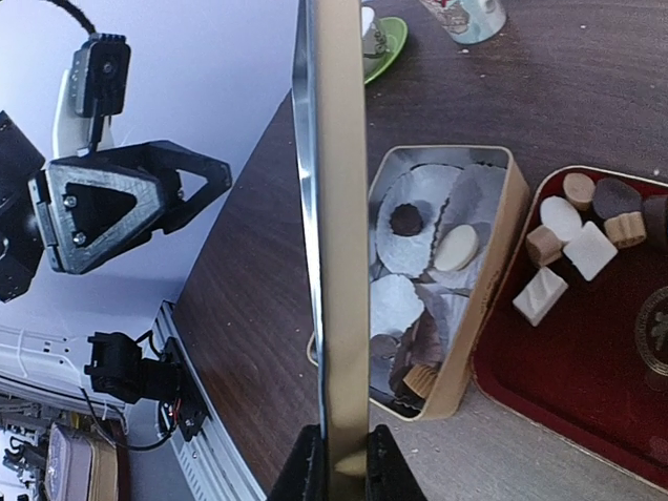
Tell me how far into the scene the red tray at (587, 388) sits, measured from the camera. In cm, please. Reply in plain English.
The estimated depth of the red tray at (587, 388) from the camera is 16.7 cm.
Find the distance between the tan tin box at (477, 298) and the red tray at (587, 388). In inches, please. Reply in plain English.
The estimated distance from the red tray at (587, 388) to the tan tin box at (477, 298) is 3.7 in.
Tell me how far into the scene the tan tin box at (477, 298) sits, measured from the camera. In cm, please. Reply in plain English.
The depth of the tan tin box at (477, 298) is 20.3 cm.
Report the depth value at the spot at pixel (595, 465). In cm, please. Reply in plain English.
The distance from the camera to the spot at pixel (595, 465) is 14.5 cm.
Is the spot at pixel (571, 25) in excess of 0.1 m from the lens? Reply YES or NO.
YES
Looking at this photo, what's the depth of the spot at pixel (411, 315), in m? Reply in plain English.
The range from the camera to the spot at pixel (411, 315) is 0.266 m.
